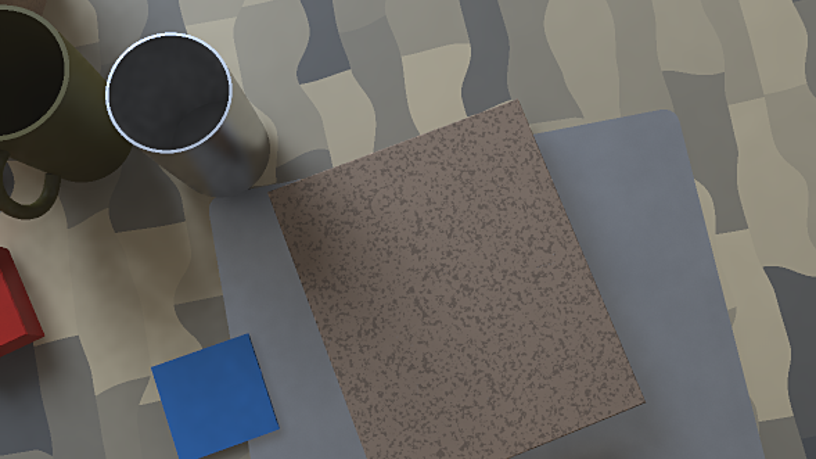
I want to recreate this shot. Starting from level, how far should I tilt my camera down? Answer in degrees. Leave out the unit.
78
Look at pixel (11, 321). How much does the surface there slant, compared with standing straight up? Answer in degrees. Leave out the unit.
89
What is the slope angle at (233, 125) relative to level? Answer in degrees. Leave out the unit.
90
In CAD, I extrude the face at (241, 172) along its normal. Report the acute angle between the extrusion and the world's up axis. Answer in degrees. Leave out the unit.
89
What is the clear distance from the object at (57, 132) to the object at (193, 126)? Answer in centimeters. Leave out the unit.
2
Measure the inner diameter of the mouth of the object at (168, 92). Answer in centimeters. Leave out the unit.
7
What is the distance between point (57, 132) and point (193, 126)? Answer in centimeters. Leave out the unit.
11
